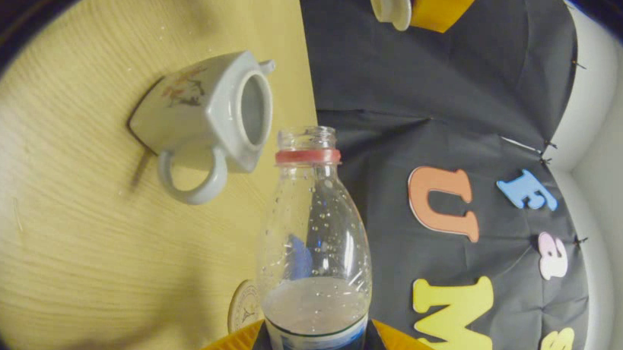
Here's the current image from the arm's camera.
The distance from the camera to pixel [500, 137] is 32 in.
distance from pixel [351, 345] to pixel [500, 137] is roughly 43 in
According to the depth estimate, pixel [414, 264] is 24 in from the camera.
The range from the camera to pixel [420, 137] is 32 in.
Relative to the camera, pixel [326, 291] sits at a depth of 4 in.
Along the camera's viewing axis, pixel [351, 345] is 4 in out.
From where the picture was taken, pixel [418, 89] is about 32 in away.
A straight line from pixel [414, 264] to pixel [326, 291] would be 24 in long.
